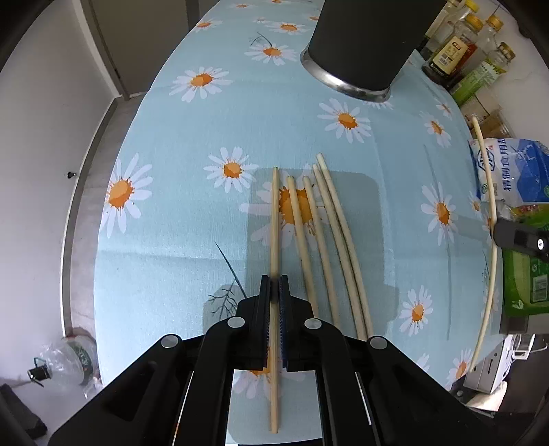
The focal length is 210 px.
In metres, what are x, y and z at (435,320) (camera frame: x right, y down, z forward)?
(0.146, 0.083, 0.138)

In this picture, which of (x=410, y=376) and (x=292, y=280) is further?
(x=292, y=280)

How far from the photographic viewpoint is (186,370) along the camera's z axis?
0.204ft

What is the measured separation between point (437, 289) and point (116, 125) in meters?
1.82

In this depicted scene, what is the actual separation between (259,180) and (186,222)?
0.189 ft

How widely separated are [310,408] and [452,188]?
258mm

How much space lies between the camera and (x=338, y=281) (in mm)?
135

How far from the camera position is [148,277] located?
12.0cm

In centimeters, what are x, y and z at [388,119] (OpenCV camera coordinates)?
(12.2, -11.9, 18.3)

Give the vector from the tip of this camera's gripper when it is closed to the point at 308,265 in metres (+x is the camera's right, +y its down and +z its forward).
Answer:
(0.022, -0.012, 0.003)

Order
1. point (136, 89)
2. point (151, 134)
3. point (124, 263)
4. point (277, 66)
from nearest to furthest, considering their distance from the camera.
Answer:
point (124, 263) → point (151, 134) → point (277, 66) → point (136, 89)

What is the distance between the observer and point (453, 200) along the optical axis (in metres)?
0.17

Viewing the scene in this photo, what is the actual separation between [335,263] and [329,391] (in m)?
0.10

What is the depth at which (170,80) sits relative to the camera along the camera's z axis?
161 millimetres

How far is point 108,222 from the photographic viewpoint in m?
0.12

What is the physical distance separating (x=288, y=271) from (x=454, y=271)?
0.564 ft

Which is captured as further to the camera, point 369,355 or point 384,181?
point 384,181

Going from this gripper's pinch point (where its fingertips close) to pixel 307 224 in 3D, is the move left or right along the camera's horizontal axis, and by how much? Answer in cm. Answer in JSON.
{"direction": "right", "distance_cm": 2.2}

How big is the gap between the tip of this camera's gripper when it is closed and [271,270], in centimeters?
1.0

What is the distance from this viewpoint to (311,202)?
144 mm

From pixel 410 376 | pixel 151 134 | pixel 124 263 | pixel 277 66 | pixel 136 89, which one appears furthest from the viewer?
pixel 136 89

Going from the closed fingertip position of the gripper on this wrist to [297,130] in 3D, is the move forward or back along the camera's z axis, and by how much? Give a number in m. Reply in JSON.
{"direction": "forward", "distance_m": 0.030}

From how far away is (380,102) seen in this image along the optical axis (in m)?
0.19

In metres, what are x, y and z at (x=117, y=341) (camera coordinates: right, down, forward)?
(-0.114, 0.080, 0.104)

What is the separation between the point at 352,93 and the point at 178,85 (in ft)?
0.59

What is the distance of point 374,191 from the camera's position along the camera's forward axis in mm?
156
